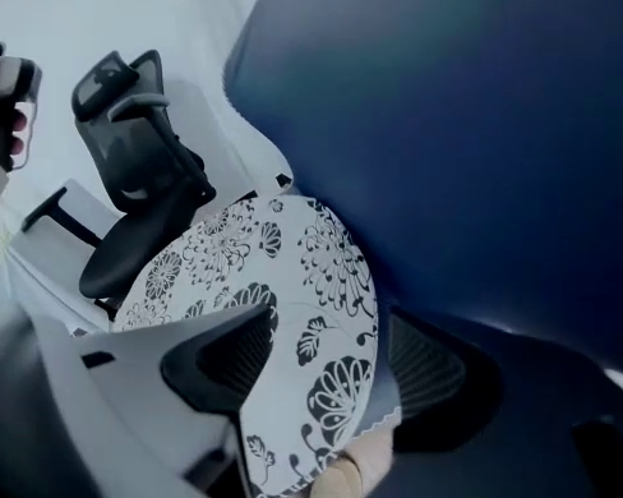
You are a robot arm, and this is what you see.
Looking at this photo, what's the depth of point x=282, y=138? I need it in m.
0.24
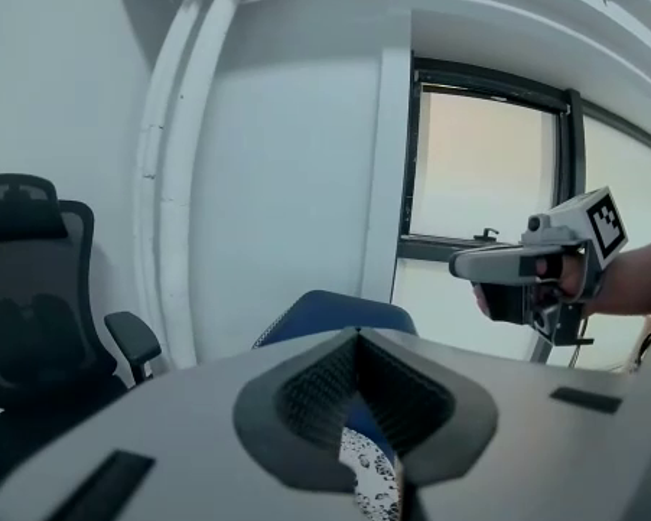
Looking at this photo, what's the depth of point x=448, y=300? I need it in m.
0.95
